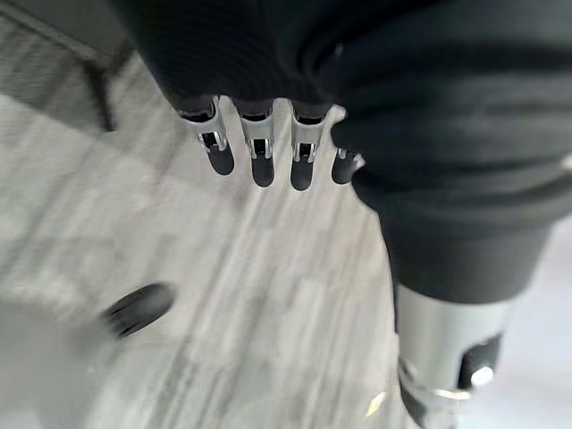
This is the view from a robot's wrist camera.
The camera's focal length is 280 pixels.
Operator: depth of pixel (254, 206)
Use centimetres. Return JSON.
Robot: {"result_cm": 73.6}
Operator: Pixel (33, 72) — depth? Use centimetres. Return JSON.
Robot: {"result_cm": 55.5}
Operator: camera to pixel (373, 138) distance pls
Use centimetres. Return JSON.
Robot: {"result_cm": 6.8}
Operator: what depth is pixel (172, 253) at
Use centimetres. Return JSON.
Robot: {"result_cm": 61.0}
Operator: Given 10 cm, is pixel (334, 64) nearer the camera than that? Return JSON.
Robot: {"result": true}
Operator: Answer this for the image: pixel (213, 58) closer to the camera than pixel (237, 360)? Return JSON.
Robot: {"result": true}
